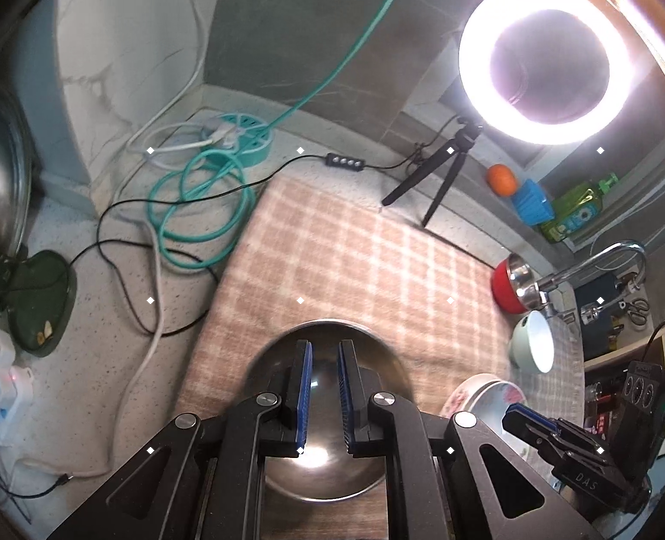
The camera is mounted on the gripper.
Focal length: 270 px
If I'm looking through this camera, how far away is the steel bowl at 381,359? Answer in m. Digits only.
0.212
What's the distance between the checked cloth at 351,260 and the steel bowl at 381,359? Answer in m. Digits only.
0.140
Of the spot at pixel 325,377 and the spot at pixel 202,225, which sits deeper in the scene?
spot at pixel 202,225
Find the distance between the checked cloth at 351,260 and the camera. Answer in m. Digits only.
0.321
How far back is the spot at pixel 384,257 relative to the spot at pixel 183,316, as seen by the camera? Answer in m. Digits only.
0.097
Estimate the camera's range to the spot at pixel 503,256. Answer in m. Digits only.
0.544
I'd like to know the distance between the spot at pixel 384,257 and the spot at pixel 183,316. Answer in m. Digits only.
0.255
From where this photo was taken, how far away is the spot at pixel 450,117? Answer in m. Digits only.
0.462
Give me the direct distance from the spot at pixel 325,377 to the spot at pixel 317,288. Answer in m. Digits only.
0.099
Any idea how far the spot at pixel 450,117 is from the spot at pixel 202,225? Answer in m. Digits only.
0.522
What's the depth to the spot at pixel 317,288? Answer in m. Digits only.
0.287
